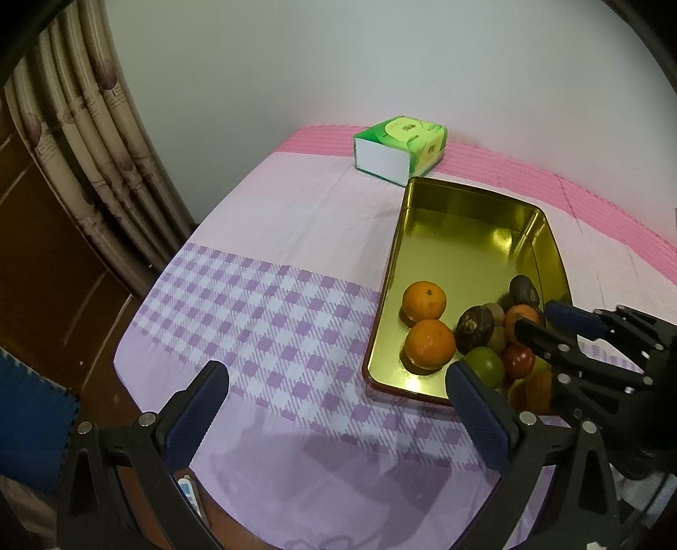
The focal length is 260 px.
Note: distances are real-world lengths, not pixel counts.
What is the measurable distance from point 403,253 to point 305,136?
1.239 feet

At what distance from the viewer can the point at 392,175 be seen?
34.0 cm

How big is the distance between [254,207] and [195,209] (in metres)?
0.825

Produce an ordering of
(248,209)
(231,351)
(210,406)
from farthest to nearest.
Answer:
(248,209), (231,351), (210,406)

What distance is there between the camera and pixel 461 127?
405 millimetres

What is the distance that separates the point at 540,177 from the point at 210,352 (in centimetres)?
60.1

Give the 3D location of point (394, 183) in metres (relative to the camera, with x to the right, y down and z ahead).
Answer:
(0.083, -0.148, 0.349)

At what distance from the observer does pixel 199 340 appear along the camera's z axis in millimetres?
235

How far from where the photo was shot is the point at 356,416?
185mm

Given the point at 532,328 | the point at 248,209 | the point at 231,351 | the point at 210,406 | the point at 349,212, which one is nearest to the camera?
the point at 210,406

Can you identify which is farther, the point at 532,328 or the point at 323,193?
the point at 323,193

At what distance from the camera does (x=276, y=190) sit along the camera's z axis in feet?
1.197

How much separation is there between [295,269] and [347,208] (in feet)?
0.365

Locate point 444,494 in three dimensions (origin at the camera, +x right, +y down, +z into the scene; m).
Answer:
(0.082, 0.158, 0.139)

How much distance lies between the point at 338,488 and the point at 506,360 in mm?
167

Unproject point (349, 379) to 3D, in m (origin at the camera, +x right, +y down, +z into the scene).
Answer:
(0.010, 0.075, 0.203)

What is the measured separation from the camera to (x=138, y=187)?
0.715 metres

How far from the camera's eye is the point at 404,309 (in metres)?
0.217

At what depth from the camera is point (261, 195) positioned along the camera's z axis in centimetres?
36.2

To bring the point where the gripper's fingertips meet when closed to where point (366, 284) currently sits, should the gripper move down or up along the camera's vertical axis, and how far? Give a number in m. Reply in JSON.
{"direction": "up", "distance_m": 0.037}

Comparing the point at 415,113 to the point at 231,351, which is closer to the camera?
the point at 231,351

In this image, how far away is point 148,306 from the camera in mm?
264

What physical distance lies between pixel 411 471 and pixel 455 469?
3.6 cm

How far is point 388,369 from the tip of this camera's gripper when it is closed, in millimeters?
90

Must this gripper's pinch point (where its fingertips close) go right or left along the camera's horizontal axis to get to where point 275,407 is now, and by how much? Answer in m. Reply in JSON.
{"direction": "left", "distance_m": 0.050}

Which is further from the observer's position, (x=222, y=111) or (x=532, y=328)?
(x=222, y=111)

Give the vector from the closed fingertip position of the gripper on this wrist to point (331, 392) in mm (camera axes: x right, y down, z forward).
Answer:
(-4, 50, 67)
